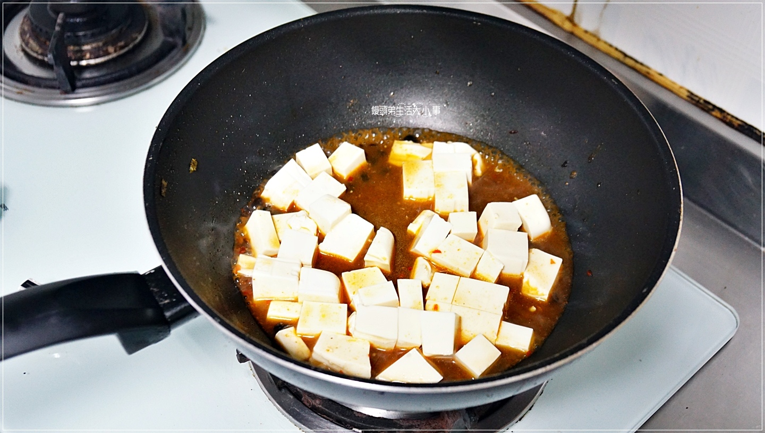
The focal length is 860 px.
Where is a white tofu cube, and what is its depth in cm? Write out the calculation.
Location: (411, 370)
Edges: (377, 375), (436, 370)
Span in the image = sqrt((436 - 377)^2 + (375 - 370)^2) = 59 px
Real span ≈ 3.3 cm
Depth = focal length * real span / span in the image = 860 * 3.3 / 59 = 48.1 cm
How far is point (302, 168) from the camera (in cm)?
58.5
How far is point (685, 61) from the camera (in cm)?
55.1
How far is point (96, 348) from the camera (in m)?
0.502
